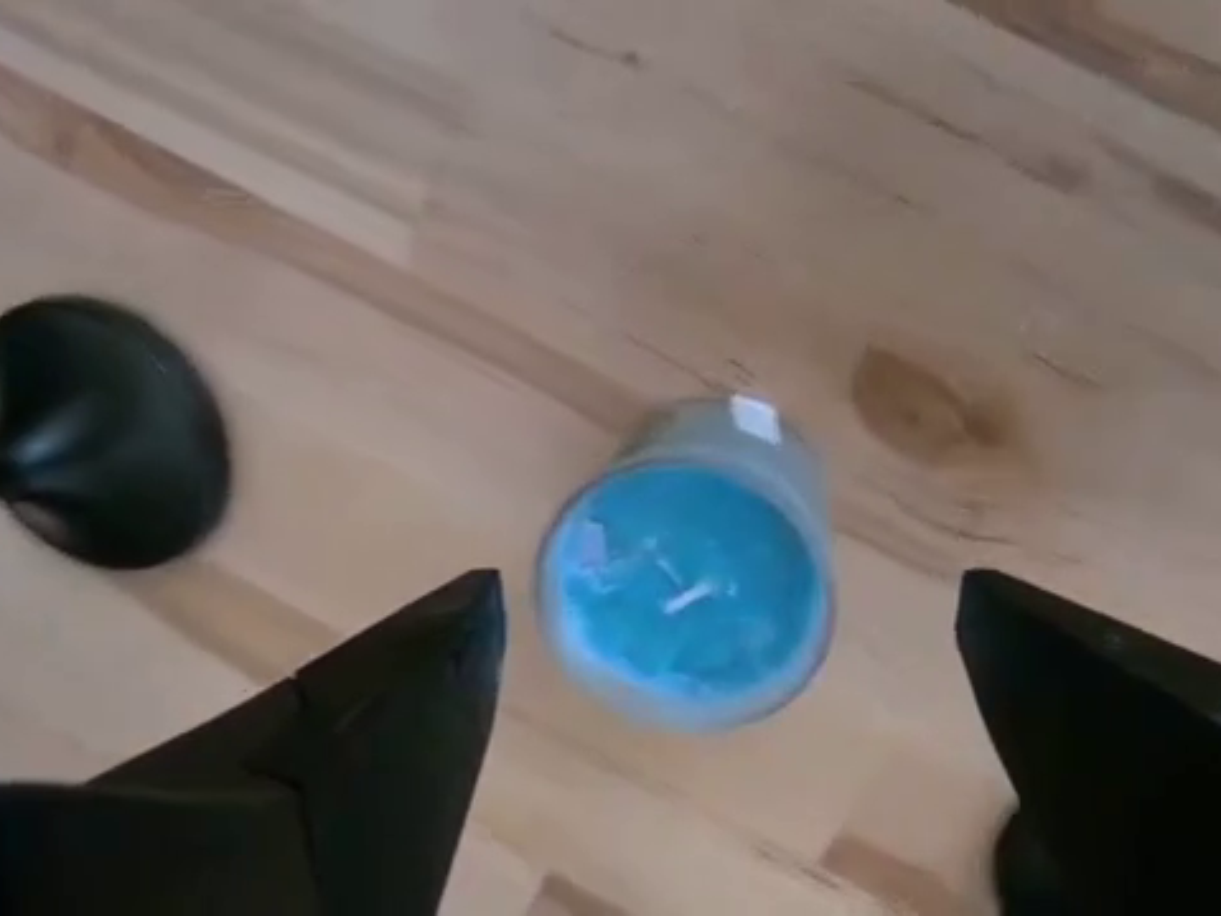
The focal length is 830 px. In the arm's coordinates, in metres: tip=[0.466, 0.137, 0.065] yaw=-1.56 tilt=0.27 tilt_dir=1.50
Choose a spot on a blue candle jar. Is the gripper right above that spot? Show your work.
Blue candle jar: at (685, 586)
Spot straight below the gripper: (785, 507)
Gap right in the image ≈ -0.016 m
Gap up in the image ≈ -0.016 m
Image right, in the arm's axes = (cos(yaw), sin(yaw)) = (cos(-1.56), sin(-1.56)) = (0.011, -1.000)
Image up, in the arm's axes = (-sin(yaw), cos(yaw)) = (1.000, 0.011)
Move = gap right · image right + gap up · image up = -0.016 · (0.011, -1.000) + (-0.016) · (1.000, 0.011) = (-0.016, 0.016) m
New position = tip + move = (0.466, 0.137) + (-0.016, 0.016) = (0.450, 0.153) m
Distance to move = √((-0.016)² + 0.016²) = 0.023 m
Lined up (within 0.02 m)? 0.023 ≥ 0.02, so no
